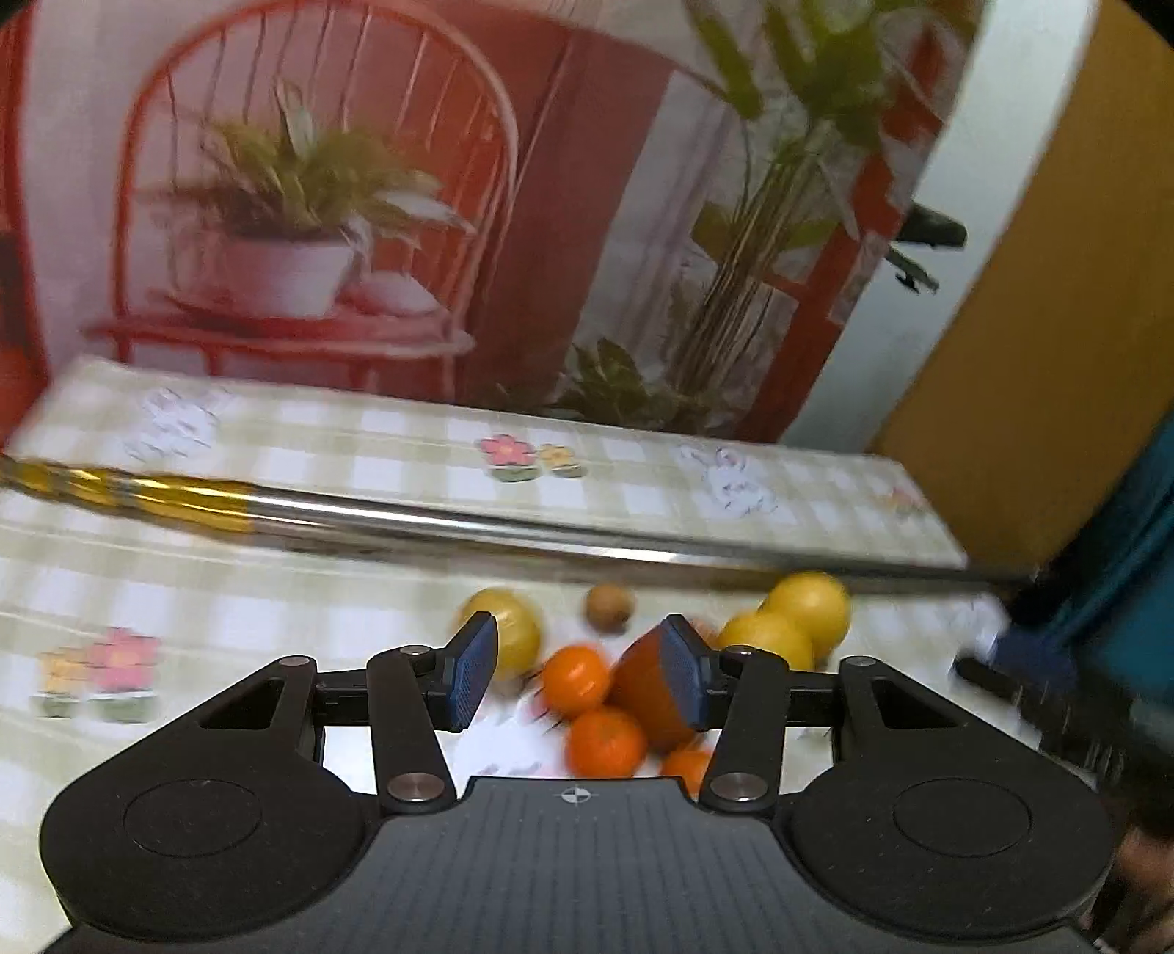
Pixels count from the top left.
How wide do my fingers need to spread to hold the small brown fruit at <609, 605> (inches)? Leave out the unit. 1.2
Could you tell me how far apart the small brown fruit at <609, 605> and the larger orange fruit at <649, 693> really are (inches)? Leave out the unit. 2.6
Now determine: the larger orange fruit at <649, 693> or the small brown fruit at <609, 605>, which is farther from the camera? small brown fruit
